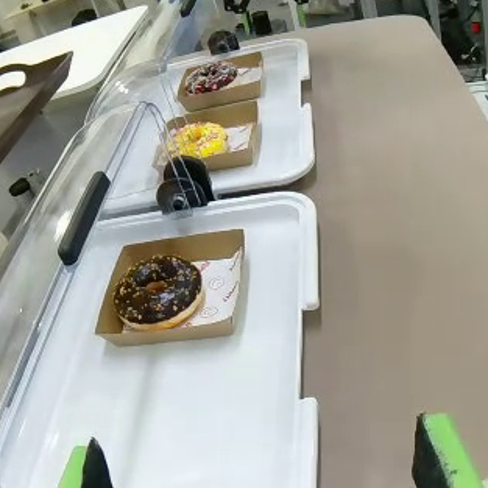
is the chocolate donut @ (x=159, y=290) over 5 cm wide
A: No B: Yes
B

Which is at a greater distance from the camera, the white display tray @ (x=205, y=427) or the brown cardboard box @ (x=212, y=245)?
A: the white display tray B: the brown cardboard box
B

